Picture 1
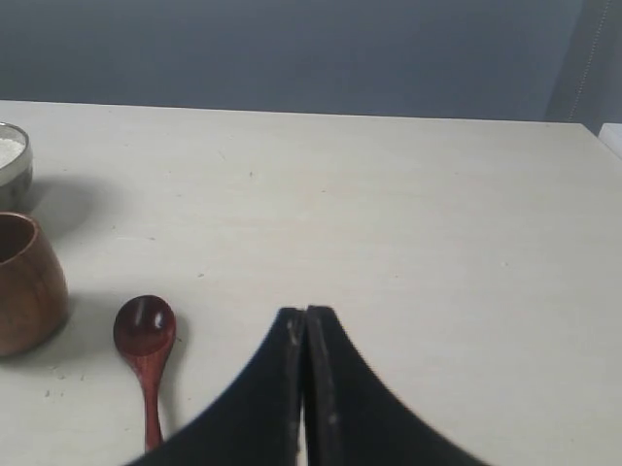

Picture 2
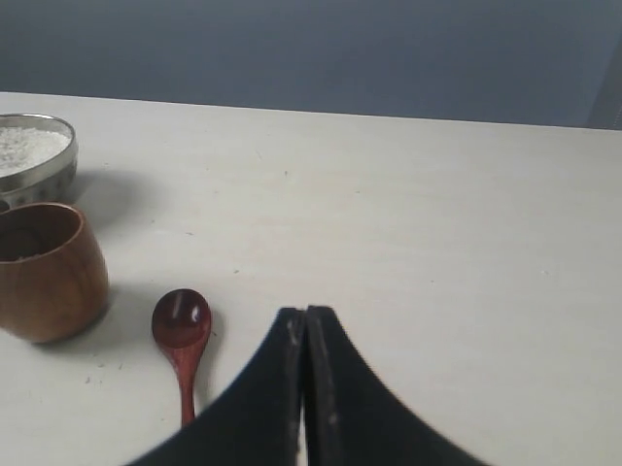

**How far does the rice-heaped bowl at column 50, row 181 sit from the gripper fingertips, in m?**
0.385 meters

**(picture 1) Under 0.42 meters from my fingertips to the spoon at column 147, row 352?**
yes

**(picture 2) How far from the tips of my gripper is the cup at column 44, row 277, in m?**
0.240 meters

